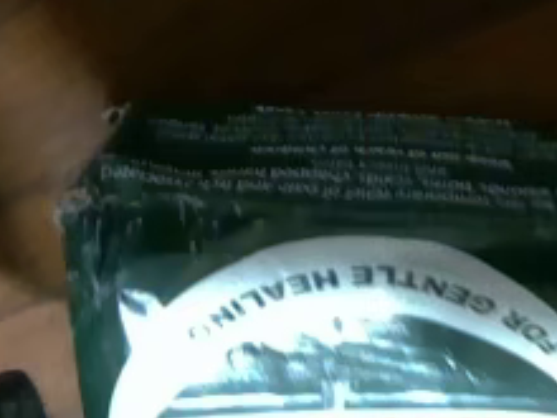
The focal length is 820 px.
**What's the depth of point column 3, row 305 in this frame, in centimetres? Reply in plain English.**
It's roughly 12.2 centimeters from the lens.

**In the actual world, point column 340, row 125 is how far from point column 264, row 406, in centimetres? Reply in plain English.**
The distance is about 3.2 centimeters.

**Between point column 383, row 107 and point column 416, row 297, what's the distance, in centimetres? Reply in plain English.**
My estimate is 2.9 centimeters.

